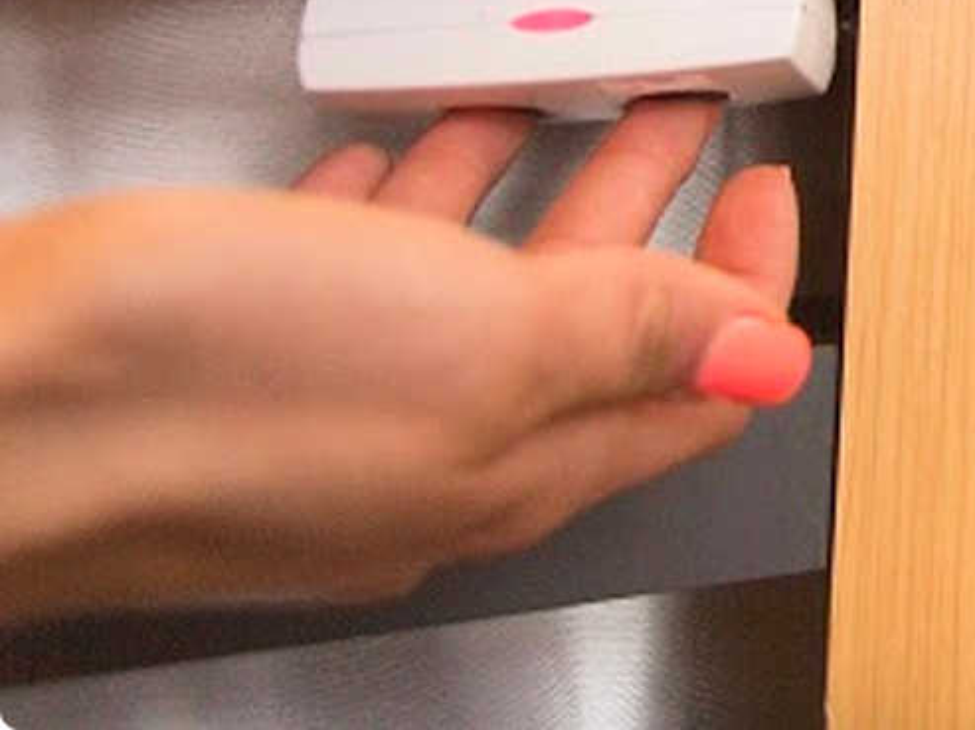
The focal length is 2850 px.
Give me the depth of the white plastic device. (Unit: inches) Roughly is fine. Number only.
19
